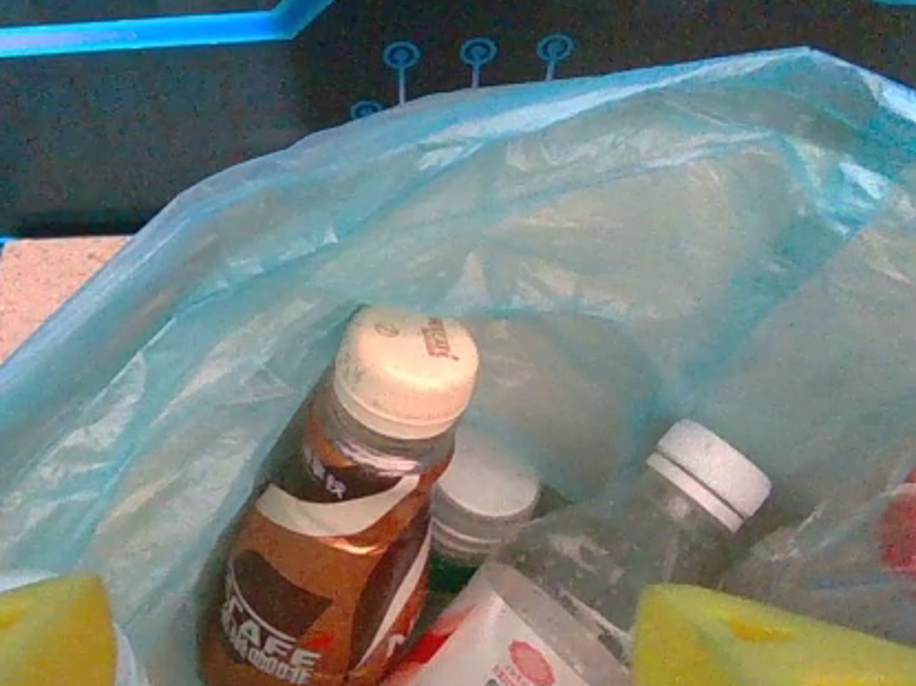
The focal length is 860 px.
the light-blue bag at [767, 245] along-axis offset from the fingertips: 10 centimetres.
